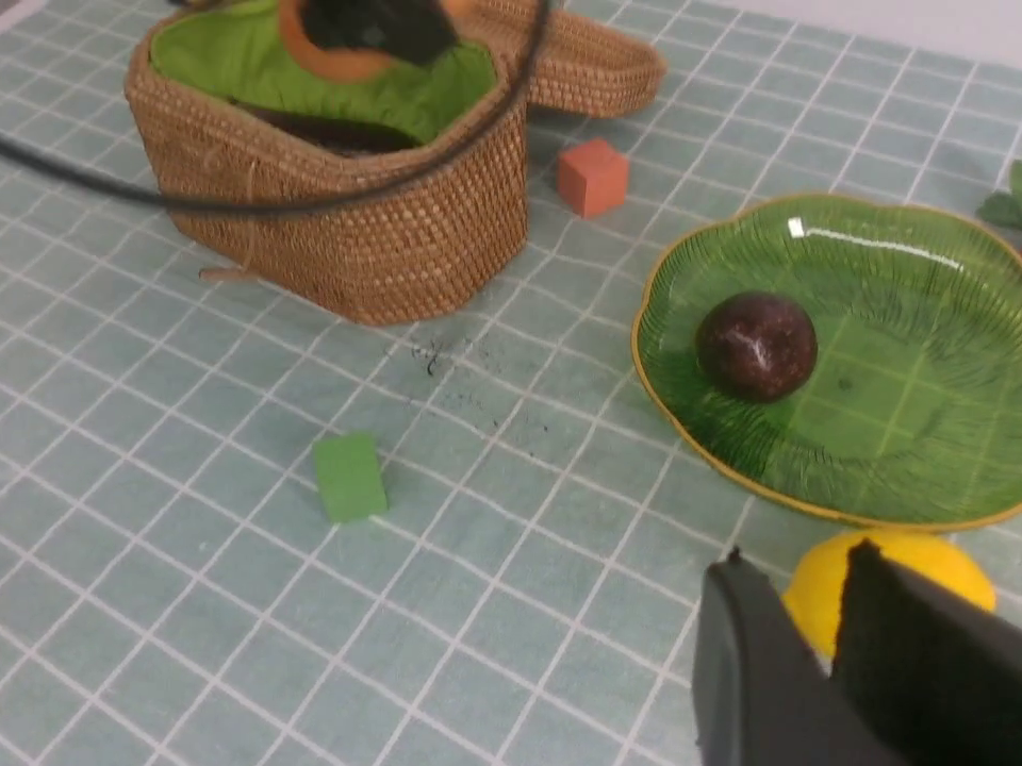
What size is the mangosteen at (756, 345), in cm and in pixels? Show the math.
Actual span ~ 6.1 cm
Edge pixels: (756, 292), (756, 402)
Apparent span = 402 - 292 = 110 px
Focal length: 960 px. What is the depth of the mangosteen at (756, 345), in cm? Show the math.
Distance from the camera = focal length * actual span / apparent span = 960 * 6.1 / 110 = 53.2 cm
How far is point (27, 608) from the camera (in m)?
0.54
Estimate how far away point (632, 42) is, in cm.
74.7
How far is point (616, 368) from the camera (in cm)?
60.0
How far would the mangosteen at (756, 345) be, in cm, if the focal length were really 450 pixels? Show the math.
Distance from the camera = focal length * actual span / apparent span = 450 * 6.1 / 110 = 25.0 cm
